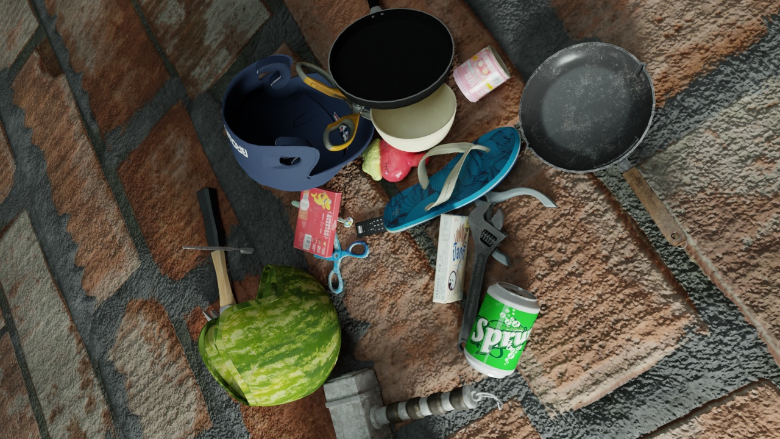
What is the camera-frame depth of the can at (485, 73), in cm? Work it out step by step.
Edge pixels: (459, 89), (501, 59)
Physical size across the view ≈ 8.8 cm
Apparent size = √((501 − 459)² + (89 − 59)²) = 52 px
Focal length ≈ 560 px
Distance from the camera = focal length × physical size / apparent size = 560 × 8.8 / 52 = 94.8 cm
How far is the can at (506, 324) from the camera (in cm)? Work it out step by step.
Edge pixels: (519, 287), (483, 374)
Physical size across the view ≈ 15.4 cm
Apparent size = √((519 − 483)² + (374 − 287)²) = 94 px
Distance from the camera = focal length × physical size / apparent size = 560 × 15.4 / 94 = 91.7 cm
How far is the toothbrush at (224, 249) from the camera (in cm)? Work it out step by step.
Edge pixels: (182, 247), (254, 251)
Physical size across the view ≈ 15.0 cm
Apparent size = √((254 − 182)² + (251 − 247)²) = 72 px
Distance from the camera = focal length × physical size / apparent size = 560 × 15.0 / 72 = 116.7 cm
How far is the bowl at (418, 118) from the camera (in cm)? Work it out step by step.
Edge pixels: (375, 130), (456, 101)
Physical size across the view ≈ 15.3 cm
Apparent size = √((456 − 375)² + (130 − 101)²) = 86 px
Distance from the camera = focal length × physical size / apparent size = 560 × 15.3 / 86 = 99.6 cm
